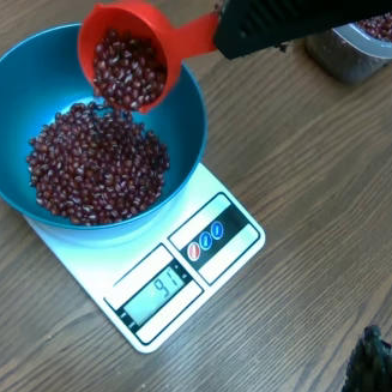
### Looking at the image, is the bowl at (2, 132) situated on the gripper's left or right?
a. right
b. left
b. left

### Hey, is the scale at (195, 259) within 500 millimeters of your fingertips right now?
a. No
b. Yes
b. Yes

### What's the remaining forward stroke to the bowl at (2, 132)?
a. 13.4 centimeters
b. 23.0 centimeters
b. 23.0 centimeters

